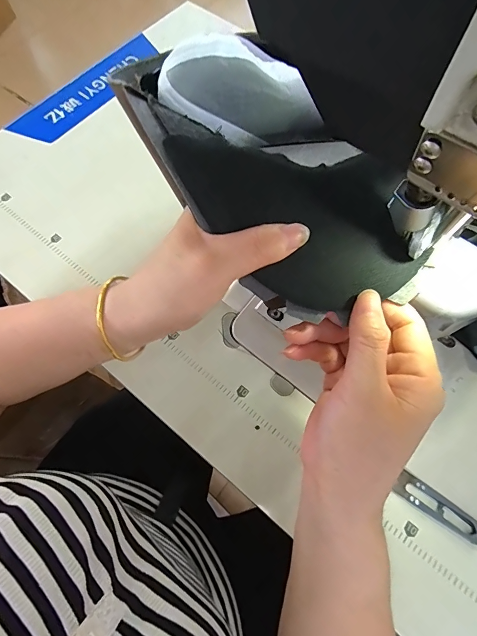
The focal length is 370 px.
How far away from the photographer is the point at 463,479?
350 mm

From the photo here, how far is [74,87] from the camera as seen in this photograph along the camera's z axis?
21.78 inches

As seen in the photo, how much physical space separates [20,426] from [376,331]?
50.3 centimetres

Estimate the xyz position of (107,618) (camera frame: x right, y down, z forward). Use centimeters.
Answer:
(-6.8, 15.6, 19.0)

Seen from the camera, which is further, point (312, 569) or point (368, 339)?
point (312, 569)

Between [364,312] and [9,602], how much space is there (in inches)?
8.87

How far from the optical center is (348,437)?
0.626 ft

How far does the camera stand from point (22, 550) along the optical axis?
0.613 ft

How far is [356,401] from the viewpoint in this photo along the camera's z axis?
7.59 inches

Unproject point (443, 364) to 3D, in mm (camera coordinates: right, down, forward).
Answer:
(210, 48, 373)

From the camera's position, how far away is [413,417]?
19.2 centimetres

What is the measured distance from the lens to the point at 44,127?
532mm

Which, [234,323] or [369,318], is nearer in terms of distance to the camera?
[369,318]

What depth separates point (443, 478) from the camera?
350 millimetres

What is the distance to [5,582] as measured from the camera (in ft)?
0.569

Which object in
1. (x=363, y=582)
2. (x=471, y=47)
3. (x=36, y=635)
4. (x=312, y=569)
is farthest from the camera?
(x=312, y=569)

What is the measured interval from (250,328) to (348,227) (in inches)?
8.11

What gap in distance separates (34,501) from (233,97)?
27.9cm

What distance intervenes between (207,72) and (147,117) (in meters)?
0.061

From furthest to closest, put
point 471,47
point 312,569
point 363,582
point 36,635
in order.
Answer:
point 312,569 > point 363,582 > point 36,635 > point 471,47

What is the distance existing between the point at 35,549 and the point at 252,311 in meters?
0.285

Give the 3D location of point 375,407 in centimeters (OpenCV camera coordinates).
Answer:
(7.1, 4.7, 19.0)

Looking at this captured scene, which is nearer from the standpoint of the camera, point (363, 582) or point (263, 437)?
point (363, 582)
